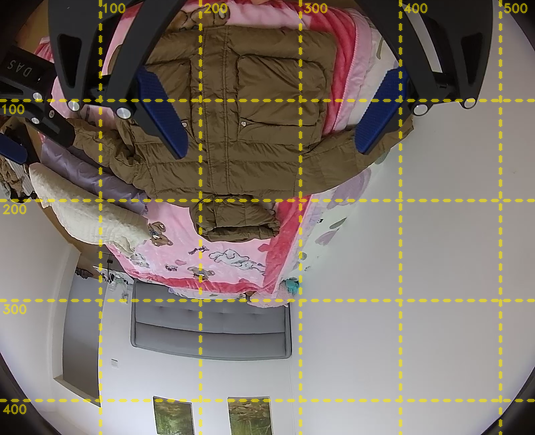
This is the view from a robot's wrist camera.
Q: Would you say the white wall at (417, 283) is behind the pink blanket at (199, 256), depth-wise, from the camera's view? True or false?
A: false
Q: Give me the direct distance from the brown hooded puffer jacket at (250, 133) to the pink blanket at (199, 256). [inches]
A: I get 35.6 inches.
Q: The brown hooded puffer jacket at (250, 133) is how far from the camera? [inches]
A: The depth is 19.3 inches.
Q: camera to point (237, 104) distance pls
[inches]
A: Close to 17.2 inches.
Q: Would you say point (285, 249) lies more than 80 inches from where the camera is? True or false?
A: false
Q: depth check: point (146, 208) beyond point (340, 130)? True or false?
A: true
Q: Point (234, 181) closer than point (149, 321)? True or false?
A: true
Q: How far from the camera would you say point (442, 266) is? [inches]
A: Point (442, 266) sits about 16.3 inches away.
